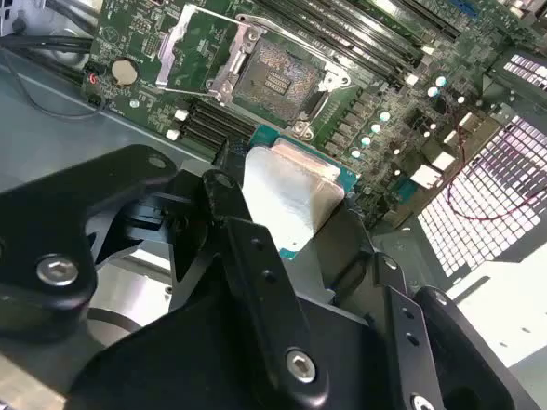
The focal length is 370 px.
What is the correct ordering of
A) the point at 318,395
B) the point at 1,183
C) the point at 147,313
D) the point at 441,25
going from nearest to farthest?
the point at 318,395, the point at 1,183, the point at 441,25, the point at 147,313

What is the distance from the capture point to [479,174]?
28.9 centimetres

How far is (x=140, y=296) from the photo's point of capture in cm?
37.2

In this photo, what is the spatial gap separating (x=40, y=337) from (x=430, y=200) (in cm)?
32.5

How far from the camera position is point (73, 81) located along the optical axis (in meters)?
0.31

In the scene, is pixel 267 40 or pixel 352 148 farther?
pixel 352 148

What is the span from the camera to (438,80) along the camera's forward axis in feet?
0.96

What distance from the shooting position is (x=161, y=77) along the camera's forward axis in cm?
25.3

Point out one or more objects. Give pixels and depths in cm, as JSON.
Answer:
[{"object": "cpu cover", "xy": [194, 44], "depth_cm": 28.5}]

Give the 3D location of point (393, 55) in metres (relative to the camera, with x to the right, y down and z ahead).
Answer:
(0.093, -0.116, 0.288)

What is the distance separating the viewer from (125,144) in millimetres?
295

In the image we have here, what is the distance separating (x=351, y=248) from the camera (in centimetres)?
13.0

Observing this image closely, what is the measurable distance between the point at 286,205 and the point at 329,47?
7.45 inches

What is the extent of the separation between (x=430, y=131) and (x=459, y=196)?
6.5 centimetres

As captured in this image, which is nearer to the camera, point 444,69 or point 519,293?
point 444,69

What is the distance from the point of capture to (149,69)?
0.30 metres

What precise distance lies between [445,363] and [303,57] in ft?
0.81

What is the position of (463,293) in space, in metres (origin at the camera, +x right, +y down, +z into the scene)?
(0.129, 0.060, 0.253)
